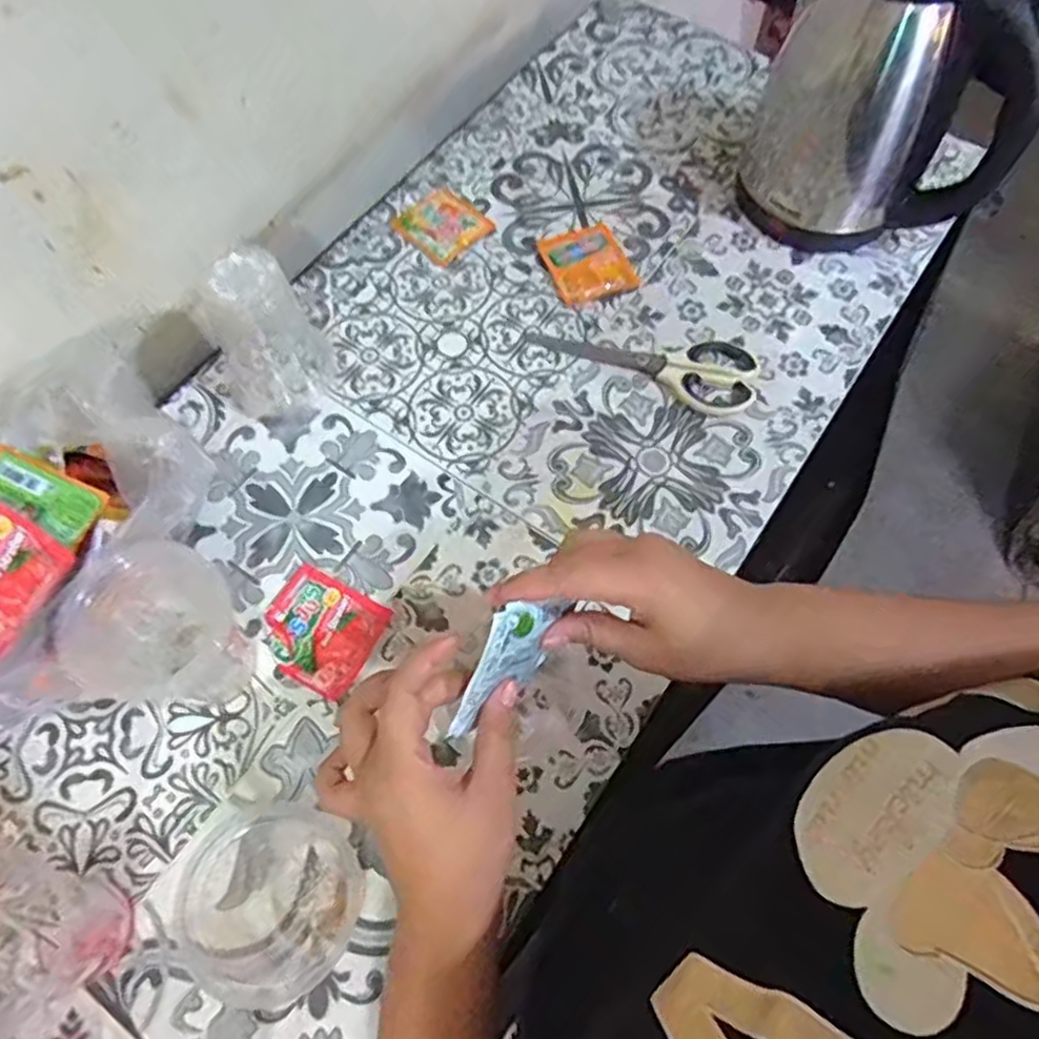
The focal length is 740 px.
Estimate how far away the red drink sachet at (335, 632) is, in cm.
53.2
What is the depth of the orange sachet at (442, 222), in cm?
69.1
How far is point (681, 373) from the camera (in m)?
0.630
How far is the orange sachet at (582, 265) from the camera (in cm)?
67.3
